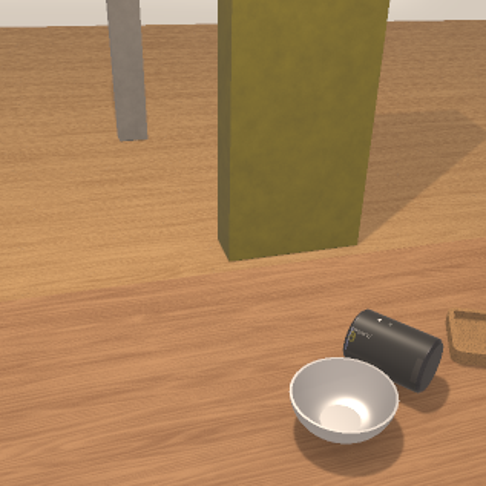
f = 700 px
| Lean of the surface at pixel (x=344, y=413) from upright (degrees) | 90 |
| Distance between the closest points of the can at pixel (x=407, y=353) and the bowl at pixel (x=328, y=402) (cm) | 2 |
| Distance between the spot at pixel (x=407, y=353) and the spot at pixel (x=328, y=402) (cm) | 11 |
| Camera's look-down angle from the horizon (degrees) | 31 |
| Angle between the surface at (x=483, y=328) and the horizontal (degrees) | 1 |
